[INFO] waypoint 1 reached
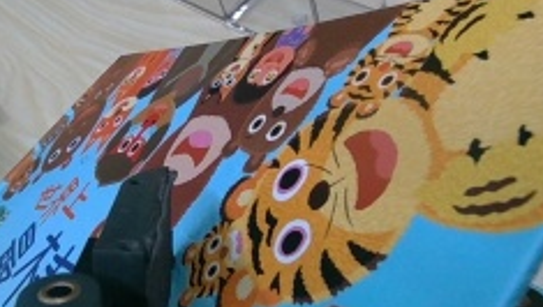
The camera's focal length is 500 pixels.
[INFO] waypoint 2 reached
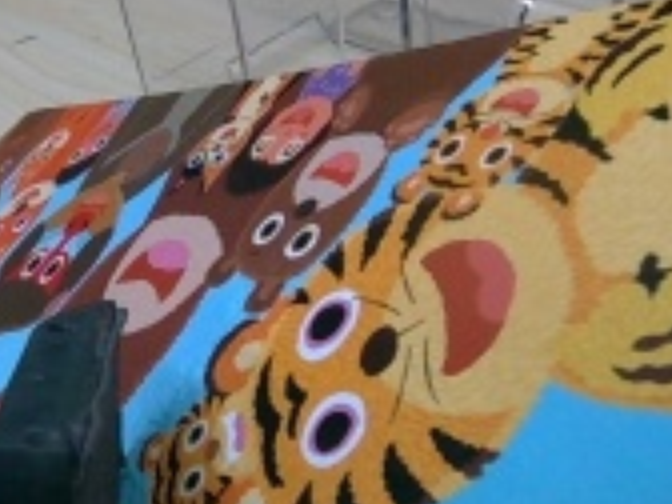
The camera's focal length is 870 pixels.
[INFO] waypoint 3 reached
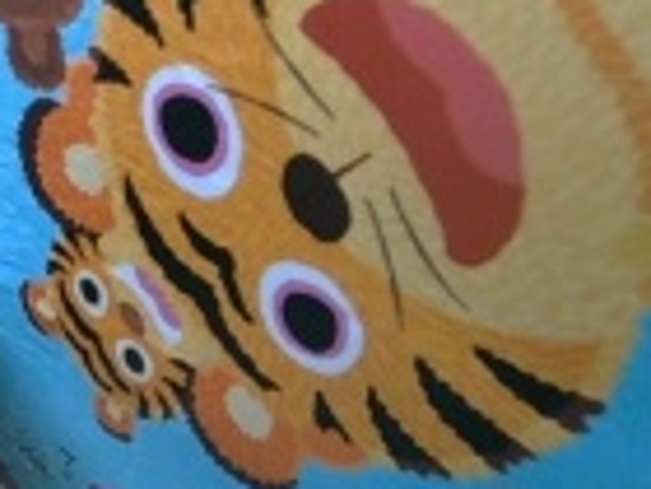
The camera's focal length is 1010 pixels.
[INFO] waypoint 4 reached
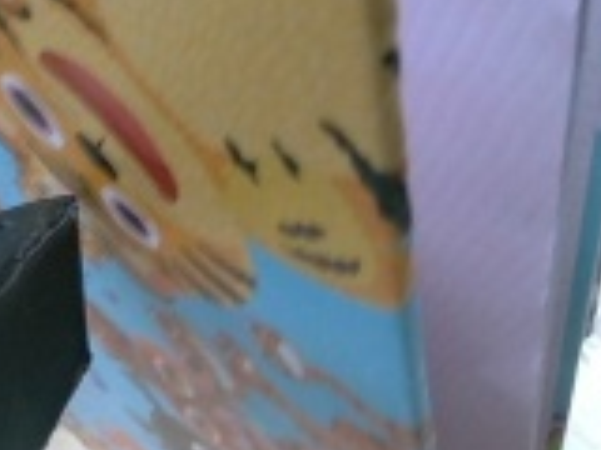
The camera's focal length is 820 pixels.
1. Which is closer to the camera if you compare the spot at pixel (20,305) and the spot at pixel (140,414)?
spot at pixel (20,305)
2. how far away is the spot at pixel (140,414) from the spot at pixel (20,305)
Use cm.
11.9
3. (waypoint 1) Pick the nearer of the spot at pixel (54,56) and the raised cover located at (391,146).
raised cover located at (391,146)
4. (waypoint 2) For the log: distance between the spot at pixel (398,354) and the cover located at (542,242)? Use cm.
1.7
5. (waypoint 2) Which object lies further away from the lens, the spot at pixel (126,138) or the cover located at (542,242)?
spot at pixel (126,138)
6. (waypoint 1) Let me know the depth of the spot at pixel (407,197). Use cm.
7.6
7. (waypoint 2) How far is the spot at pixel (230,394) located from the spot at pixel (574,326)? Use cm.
4.0
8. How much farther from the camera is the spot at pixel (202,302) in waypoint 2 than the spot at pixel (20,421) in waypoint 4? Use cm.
4.8
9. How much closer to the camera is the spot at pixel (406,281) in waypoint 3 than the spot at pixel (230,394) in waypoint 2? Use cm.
2.6
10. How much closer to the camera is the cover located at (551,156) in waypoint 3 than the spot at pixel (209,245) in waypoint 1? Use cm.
3.4
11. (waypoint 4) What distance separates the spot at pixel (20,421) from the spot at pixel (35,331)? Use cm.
0.9
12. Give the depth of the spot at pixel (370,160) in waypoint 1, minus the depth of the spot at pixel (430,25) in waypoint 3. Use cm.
2.1
